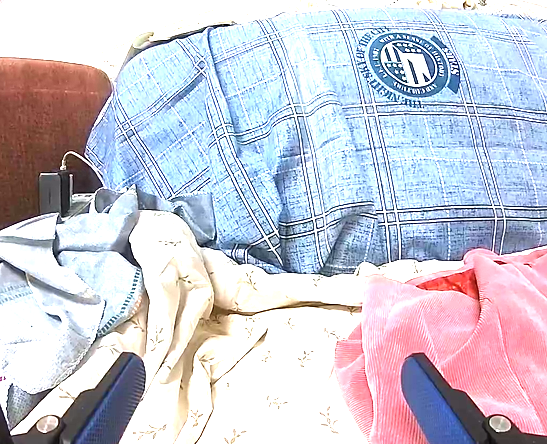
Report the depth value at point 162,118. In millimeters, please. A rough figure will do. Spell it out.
Four hundred seventy-one millimetres
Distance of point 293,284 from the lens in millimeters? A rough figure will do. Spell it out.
Three hundred thirty-six millimetres
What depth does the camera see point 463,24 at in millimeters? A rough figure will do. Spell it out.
Four hundred nine millimetres
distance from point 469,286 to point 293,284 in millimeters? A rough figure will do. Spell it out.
One hundred eighty millimetres
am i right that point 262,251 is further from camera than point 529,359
Yes
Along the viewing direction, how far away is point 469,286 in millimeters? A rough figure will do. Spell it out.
Two hundred sixty-two millimetres
